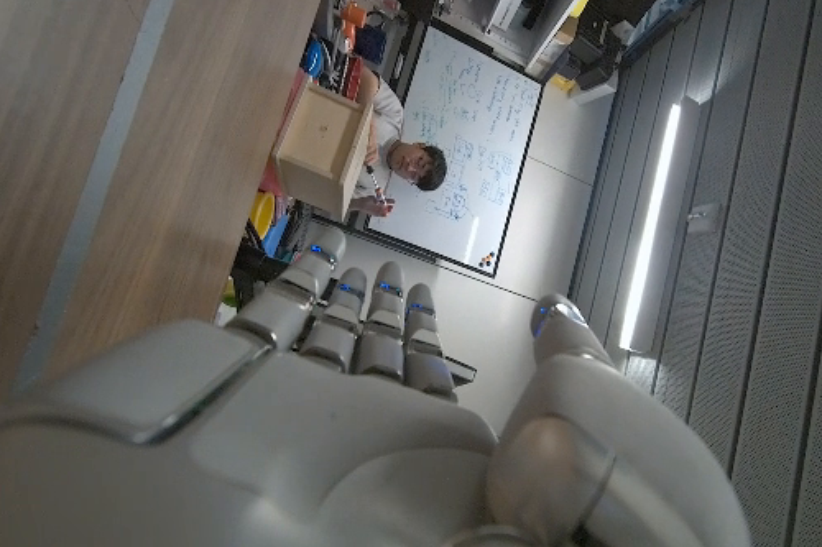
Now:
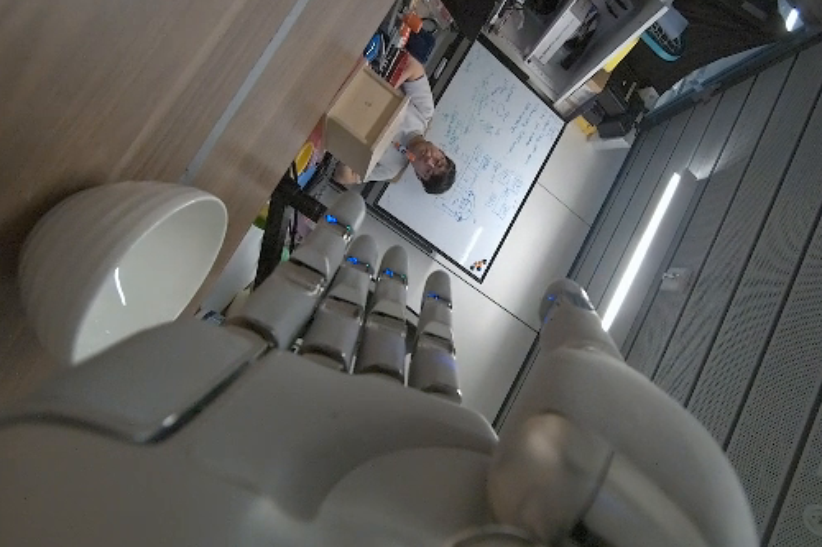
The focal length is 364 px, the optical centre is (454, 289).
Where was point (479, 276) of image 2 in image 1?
[490, 271]
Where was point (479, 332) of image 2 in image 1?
[499, 323]
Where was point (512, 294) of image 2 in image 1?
[527, 280]
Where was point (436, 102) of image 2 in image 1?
[403, 103]
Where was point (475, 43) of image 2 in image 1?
[429, 29]
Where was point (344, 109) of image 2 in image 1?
[295, 143]
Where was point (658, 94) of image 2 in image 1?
[633, 26]
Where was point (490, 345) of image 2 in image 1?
[514, 333]
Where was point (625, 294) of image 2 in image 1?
[650, 248]
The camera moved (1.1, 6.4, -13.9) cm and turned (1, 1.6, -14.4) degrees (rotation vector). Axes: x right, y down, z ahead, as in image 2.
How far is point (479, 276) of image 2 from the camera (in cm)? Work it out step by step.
In image 1: (490, 271)
Lens distortion: small
With the camera's turn undone = (490, 271) rotated by (-1, -1.6, 14.4) degrees = (482, 286)
Shift in y = 286 − 276 = 10 px
Pixels from centre = 286 − 289 = -3 px
Depth = (focal length × move down − pixels from centre × move ahead) ÷ shift = (364 × 6.4 − (-3) × (-13.9)) ÷ 10 = (2329.6 − 41.7) ÷ 10 = 2287.9 ÷ 10 = 228.8 cm
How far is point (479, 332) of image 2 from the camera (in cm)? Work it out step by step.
In image 1: (499, 323)
Lens distortion: small
With the camera's turn undone = (499, 323) rotated by (-1, -1.6, 14.4) degrees = (478, 338)
Shift in y = 338 − 332 = 6 px, too small to triangulate
Depth ≈ 258.0 cm
